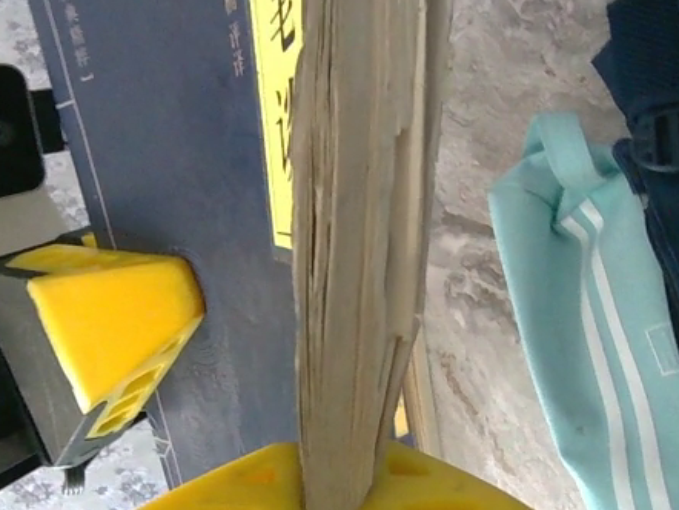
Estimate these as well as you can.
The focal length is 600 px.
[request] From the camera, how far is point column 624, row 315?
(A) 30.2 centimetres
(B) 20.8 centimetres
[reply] A
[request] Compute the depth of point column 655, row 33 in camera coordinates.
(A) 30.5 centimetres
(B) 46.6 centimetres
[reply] A
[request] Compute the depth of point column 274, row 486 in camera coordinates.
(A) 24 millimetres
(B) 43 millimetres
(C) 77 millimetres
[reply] C
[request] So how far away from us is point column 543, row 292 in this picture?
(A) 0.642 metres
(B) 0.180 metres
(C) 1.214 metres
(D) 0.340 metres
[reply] D
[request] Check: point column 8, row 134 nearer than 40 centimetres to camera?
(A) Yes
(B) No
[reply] A
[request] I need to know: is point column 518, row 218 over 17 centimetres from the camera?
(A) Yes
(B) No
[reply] A
